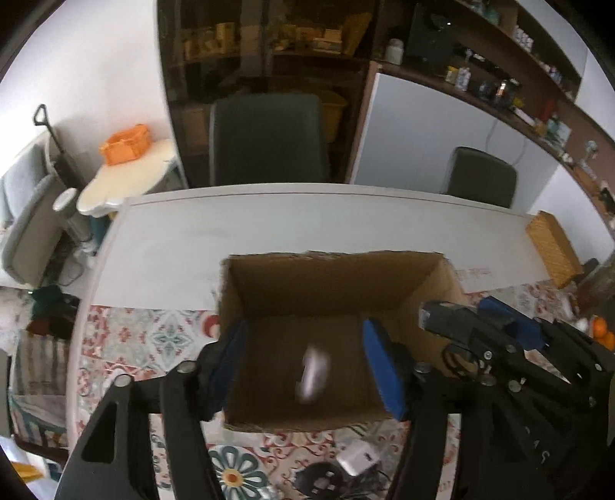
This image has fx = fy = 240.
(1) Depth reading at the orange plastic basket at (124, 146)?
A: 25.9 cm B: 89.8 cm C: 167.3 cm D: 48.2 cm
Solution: B
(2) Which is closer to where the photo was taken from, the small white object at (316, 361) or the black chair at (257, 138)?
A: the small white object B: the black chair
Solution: A
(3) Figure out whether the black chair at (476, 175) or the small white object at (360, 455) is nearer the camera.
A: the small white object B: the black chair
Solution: A
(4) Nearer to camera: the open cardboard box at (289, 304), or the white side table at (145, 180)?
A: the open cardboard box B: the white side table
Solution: A
